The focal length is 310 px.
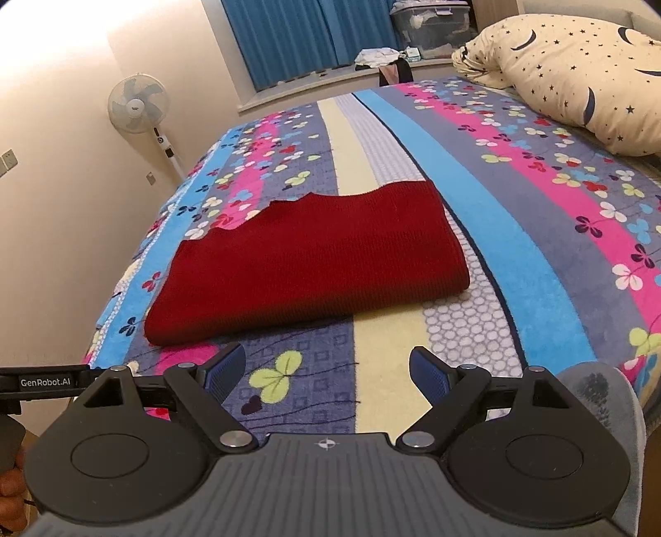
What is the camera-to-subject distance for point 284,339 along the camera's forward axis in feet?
1.378

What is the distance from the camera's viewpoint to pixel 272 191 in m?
0.795

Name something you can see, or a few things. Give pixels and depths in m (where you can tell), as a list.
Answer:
- star-patterned pillow (578, 78)
- standing fan (138, 103): 1.487 m
- storage box (434, 20): 1.531 m

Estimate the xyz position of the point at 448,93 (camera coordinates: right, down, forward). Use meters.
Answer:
(0.564, -0.858, 1.185)

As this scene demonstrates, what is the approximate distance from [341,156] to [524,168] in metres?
0.507

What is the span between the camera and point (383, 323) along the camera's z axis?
0.397 m

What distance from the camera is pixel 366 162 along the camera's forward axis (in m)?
0.778

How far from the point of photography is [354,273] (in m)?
0.429

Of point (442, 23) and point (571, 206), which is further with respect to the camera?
point (442, 23)

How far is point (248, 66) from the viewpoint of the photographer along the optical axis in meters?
2.198

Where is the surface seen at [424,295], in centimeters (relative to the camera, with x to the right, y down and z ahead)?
(12.7, 2.5, 39.3)

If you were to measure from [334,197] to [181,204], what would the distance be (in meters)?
0.578

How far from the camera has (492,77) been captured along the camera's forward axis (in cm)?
112.2

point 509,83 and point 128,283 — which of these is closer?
point 128,283

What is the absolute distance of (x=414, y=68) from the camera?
178.5cm

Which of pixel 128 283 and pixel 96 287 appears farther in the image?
pixel 96 287

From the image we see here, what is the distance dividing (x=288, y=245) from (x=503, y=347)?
0.364 m

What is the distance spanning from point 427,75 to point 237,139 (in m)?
1.458
